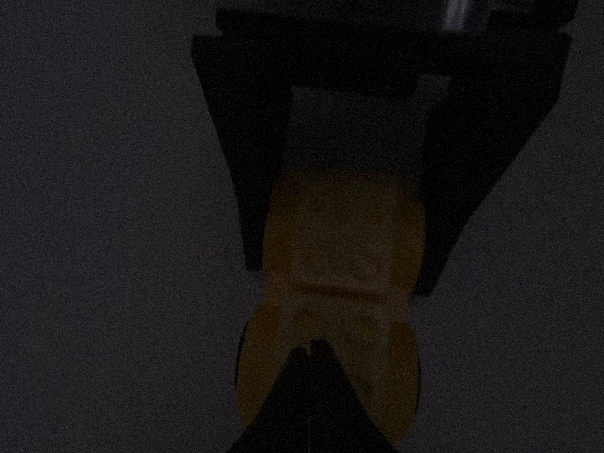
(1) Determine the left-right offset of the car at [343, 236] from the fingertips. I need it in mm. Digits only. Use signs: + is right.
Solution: 10
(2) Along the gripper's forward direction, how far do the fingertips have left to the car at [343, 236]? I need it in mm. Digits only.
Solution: 33
